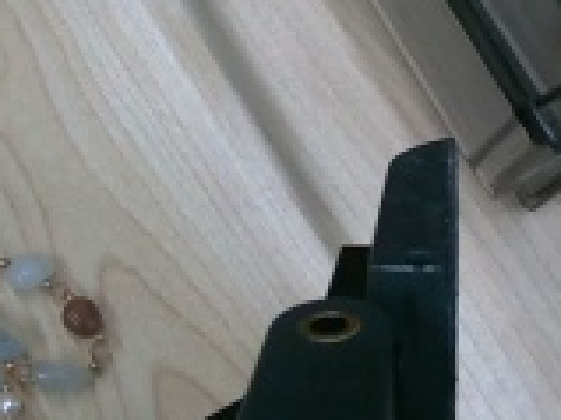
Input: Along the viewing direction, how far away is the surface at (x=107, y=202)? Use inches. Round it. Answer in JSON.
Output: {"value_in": 8}
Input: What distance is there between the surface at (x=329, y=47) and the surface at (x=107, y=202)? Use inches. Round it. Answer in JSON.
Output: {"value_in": 3}
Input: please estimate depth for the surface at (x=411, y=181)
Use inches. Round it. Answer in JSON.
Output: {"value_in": 4}
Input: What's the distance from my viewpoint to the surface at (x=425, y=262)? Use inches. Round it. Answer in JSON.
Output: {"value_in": 3}
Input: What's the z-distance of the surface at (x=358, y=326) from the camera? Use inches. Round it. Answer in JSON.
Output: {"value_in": 3}
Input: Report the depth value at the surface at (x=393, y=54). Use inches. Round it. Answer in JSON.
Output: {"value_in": 8}
